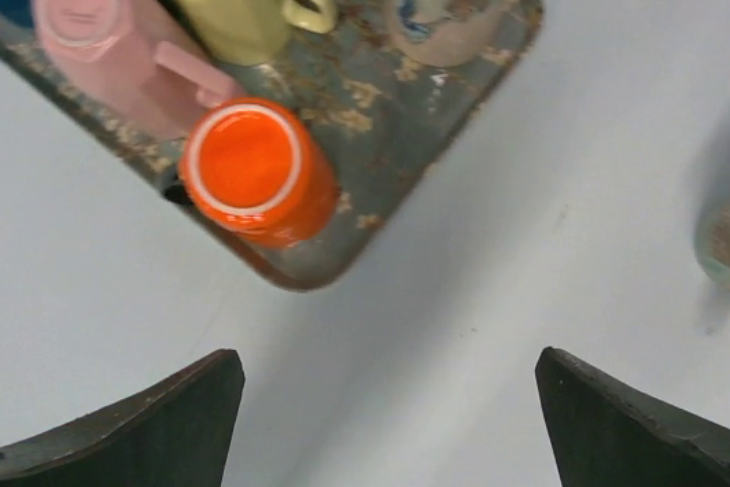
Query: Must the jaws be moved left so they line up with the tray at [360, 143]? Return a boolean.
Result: true
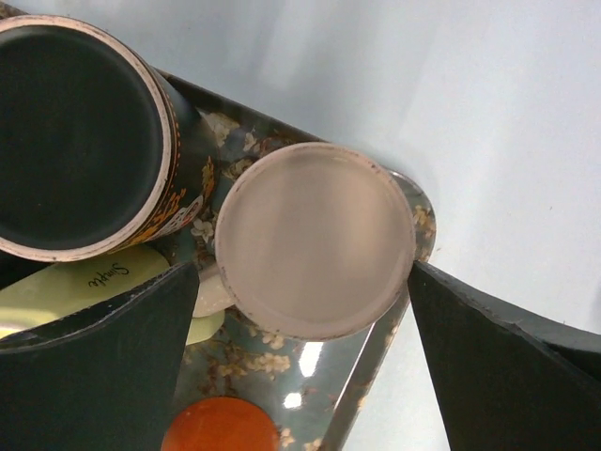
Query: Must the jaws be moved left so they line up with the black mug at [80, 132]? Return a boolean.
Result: true
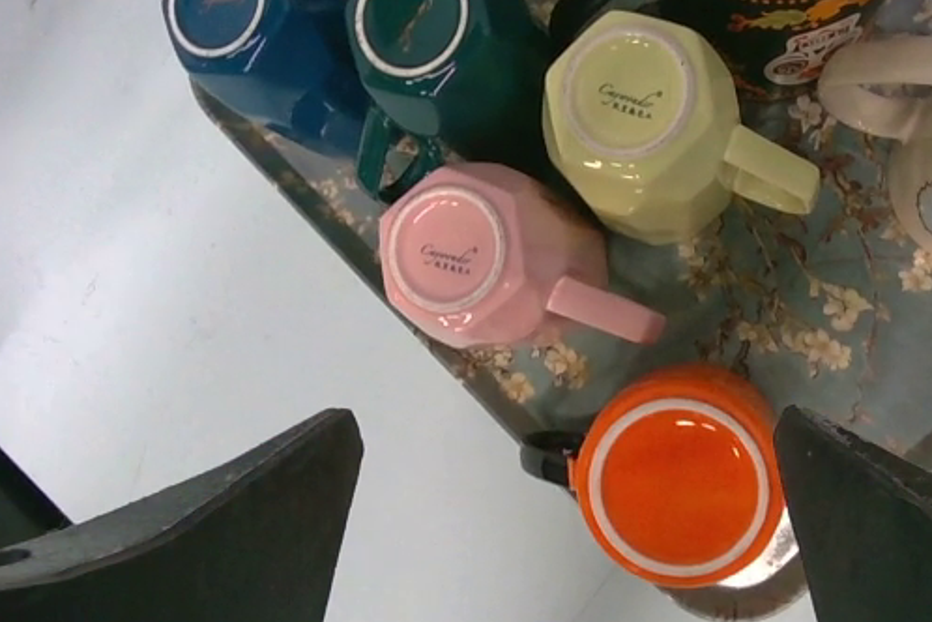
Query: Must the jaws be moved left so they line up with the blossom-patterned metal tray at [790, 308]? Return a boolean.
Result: false
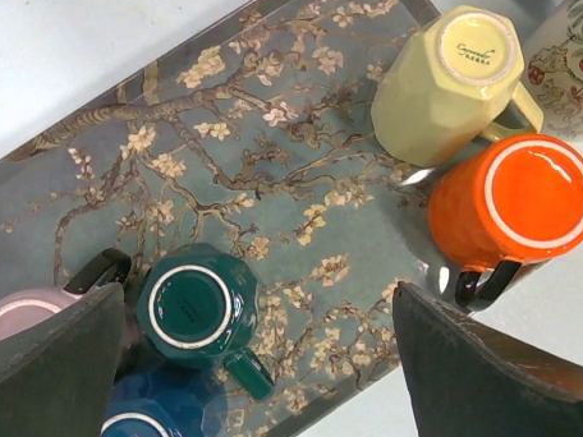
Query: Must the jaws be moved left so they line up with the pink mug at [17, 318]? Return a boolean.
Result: true
